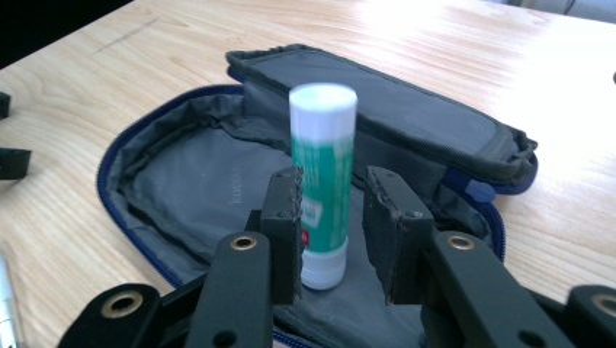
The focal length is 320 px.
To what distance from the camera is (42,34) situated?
0.46m

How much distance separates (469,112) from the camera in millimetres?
206

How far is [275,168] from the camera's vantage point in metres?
0.22

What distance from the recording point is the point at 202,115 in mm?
235

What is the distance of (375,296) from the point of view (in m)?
0.16

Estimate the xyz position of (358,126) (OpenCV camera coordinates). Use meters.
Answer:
(0.029, -0.027, 0.183)

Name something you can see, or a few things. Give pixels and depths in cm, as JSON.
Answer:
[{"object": "pencil case", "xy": [182, 180], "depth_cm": 21.0}]

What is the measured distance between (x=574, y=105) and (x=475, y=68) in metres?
0.08

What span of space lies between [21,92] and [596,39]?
0.56m

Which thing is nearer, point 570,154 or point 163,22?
point 570,154

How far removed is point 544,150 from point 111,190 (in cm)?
27.8

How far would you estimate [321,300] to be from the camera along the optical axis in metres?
0.16

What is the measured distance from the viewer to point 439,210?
0.591 ft

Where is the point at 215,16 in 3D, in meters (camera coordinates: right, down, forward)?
(-0.110, -0.189, 0.377)

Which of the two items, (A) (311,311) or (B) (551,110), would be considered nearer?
(A) (311,311)

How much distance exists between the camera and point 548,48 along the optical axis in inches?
11.12

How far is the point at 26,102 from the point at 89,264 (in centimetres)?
22.2

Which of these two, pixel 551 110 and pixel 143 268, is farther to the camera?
pixel 551 110
